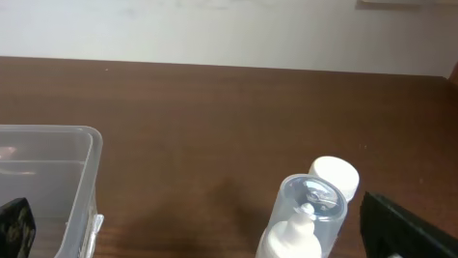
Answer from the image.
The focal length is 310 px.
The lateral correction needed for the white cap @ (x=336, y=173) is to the right.
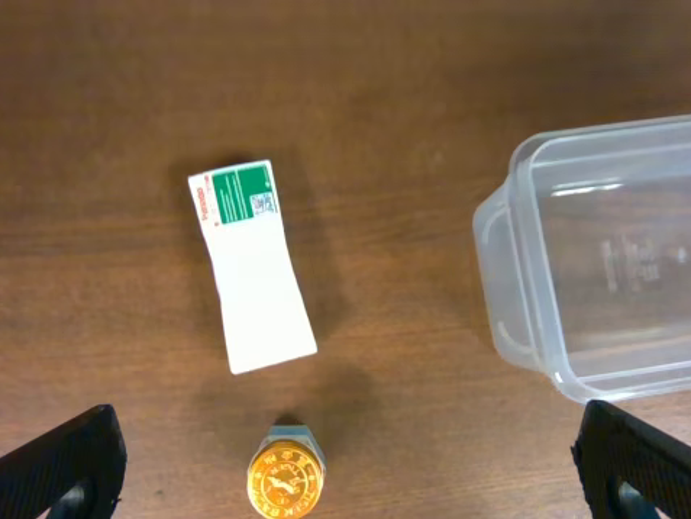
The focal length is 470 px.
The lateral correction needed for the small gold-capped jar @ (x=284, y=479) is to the left.
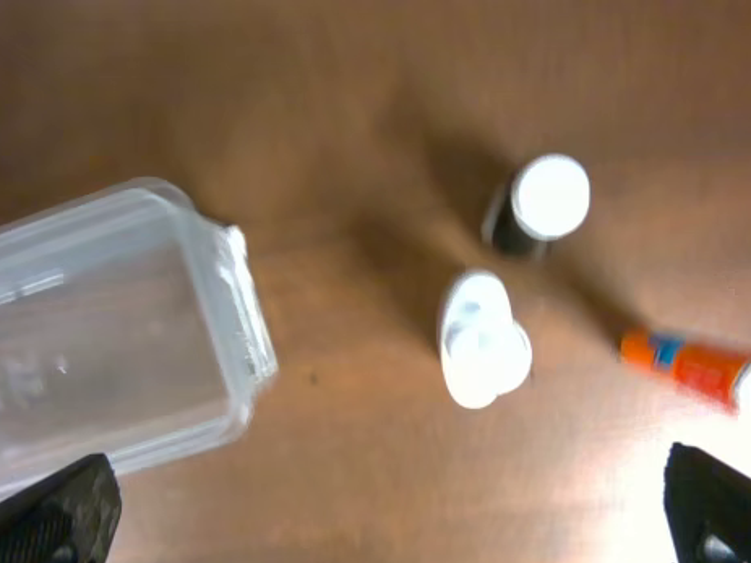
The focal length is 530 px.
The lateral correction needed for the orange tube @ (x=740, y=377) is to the right.
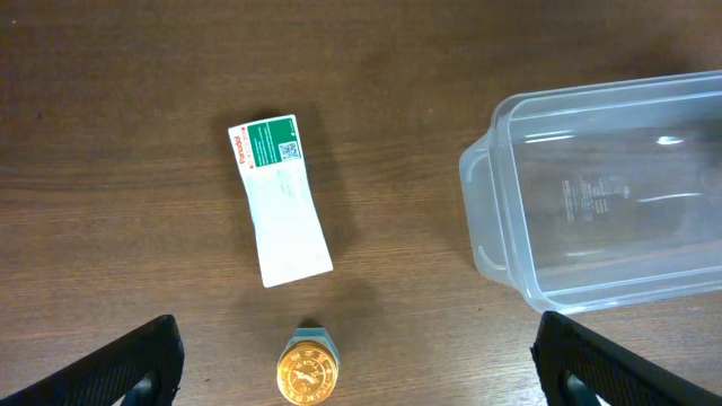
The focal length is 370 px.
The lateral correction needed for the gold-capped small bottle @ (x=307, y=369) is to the left.
